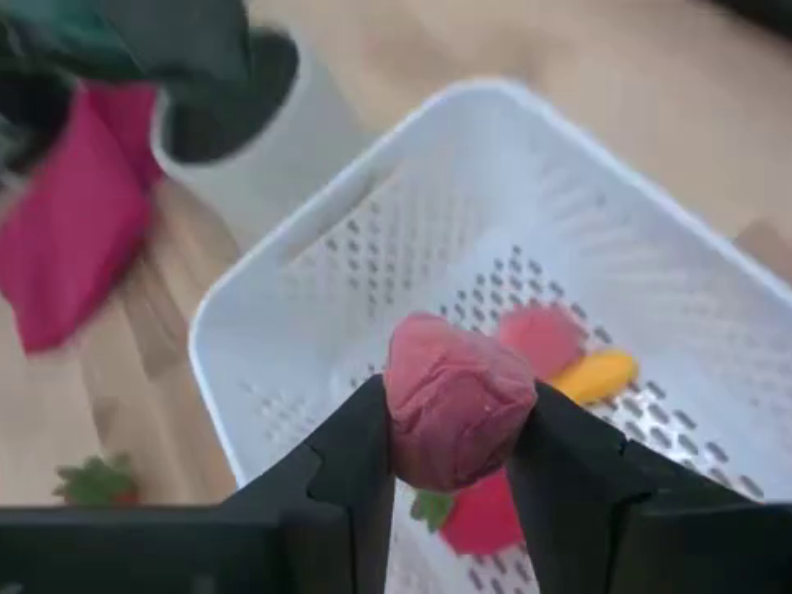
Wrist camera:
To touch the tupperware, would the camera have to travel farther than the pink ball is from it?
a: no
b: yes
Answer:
b
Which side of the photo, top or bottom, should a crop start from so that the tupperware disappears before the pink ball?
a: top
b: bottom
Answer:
a
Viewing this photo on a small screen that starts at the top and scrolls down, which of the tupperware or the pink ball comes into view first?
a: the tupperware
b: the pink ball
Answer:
a
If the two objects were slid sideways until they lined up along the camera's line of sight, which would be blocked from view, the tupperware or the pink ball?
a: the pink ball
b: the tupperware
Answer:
b
